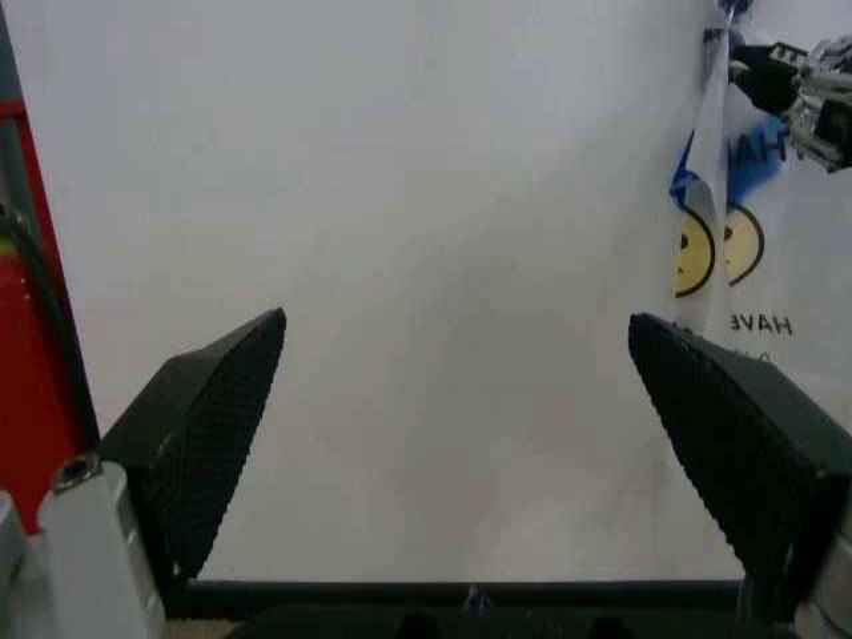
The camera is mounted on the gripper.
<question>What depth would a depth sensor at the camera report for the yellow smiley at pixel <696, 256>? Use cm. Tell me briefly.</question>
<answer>Around 50.2 cm.</answer>
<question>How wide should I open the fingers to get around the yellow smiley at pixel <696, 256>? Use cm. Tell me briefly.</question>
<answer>Just about 4.1 cm.</answer>
